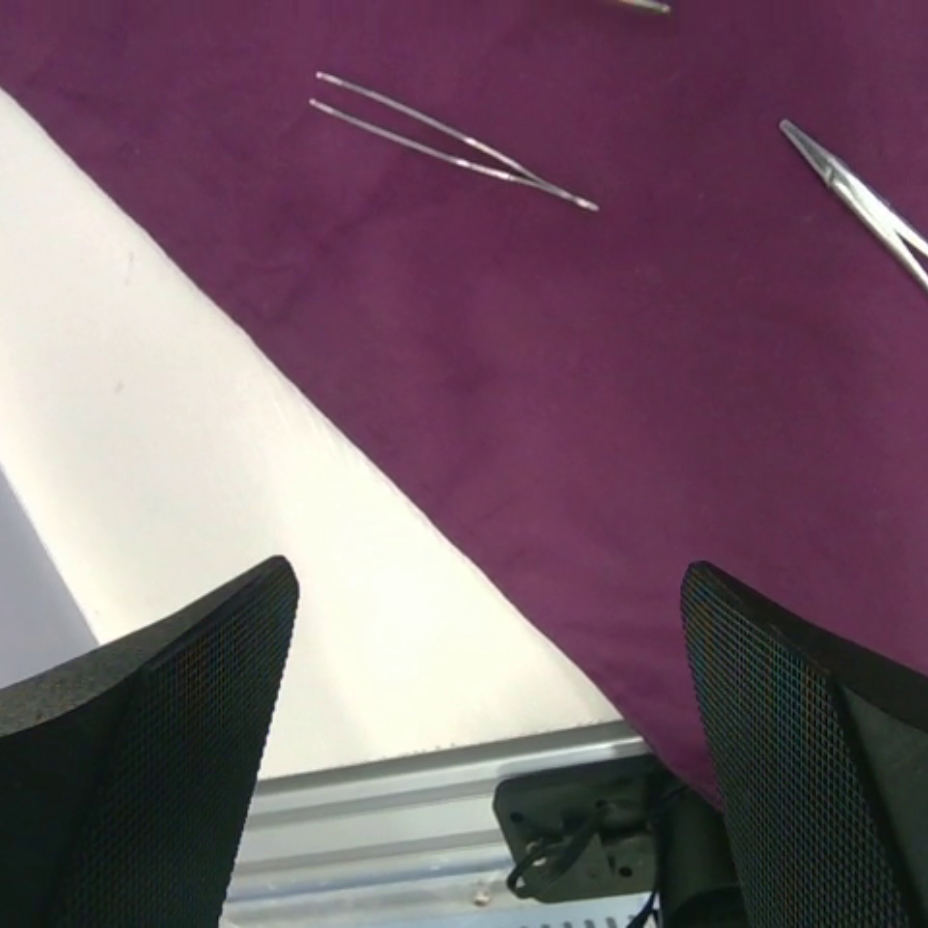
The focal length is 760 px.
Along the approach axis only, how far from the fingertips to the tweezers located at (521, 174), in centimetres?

15.9

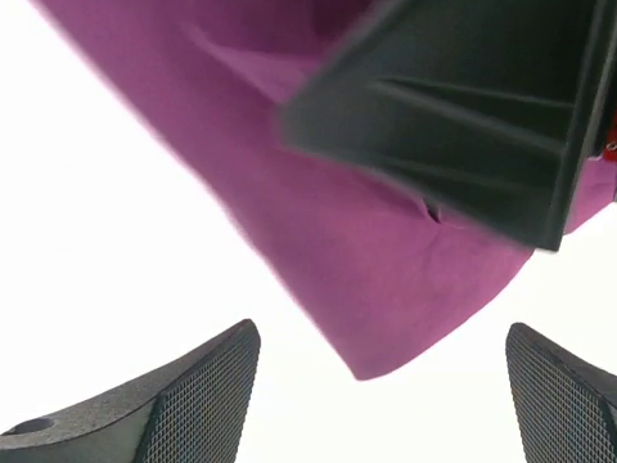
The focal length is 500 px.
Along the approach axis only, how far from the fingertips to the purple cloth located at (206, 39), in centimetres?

12.8

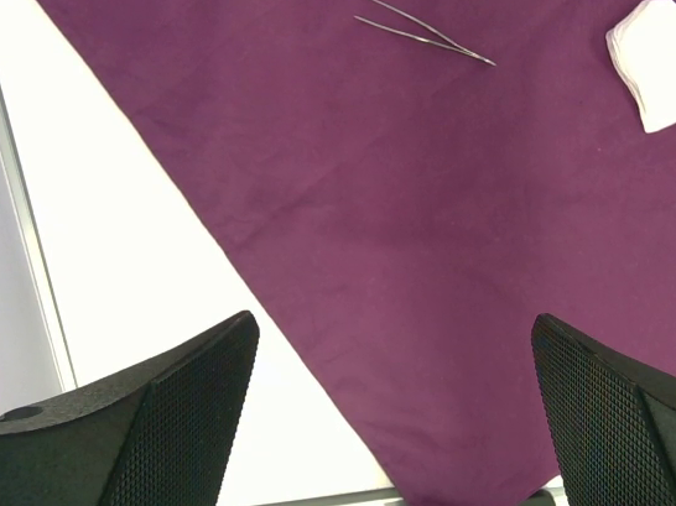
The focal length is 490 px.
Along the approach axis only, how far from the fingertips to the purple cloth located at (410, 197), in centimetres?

17.9

